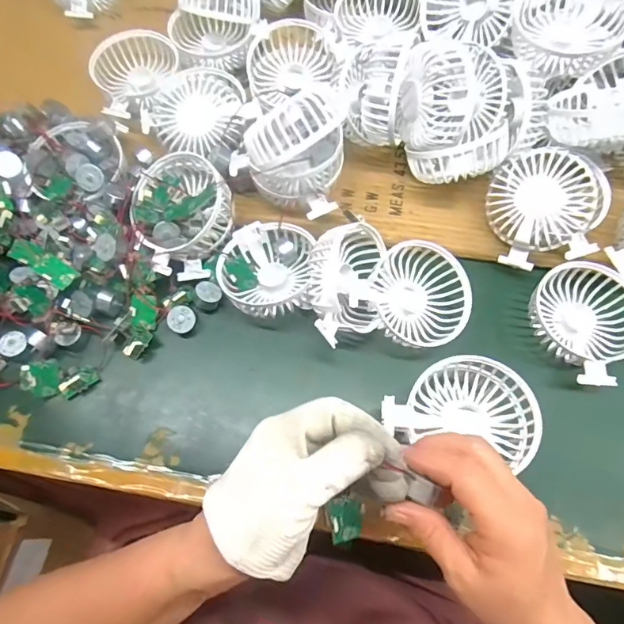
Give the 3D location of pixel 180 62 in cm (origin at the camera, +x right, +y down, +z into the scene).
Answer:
(-13.7, -26.2, 48.0)

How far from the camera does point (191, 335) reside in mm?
407

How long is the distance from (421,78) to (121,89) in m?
0.307

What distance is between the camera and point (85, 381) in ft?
1.248

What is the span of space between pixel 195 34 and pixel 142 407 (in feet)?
1.344

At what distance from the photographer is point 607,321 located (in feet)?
1.306

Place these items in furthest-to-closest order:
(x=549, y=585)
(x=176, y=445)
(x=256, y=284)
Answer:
1. (x=256, y=284)
2. (x=176, y=445)
3. (x=549, y=585)

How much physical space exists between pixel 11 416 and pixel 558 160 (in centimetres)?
49.7

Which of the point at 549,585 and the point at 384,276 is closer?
the point at 549,585

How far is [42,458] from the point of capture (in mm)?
367

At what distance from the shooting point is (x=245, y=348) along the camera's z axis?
40.0 centimetres

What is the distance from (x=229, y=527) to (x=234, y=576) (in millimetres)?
36

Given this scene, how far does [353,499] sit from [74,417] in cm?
24.4

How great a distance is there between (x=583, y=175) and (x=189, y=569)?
0.402 metres

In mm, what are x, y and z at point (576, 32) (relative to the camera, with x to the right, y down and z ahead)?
(233, -245, 403)

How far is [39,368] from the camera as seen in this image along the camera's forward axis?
1.220 feet

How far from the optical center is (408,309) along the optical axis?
40.0 cm

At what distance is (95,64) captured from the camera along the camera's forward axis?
1.558 ft

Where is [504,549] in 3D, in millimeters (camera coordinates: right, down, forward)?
(93, 115, 222)

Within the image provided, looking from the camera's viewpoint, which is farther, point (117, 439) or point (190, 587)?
point (117, 439)

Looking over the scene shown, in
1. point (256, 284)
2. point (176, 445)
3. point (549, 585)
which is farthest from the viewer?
point (256, 284)

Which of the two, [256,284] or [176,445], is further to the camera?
[256,284]

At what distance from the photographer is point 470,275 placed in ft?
1.391
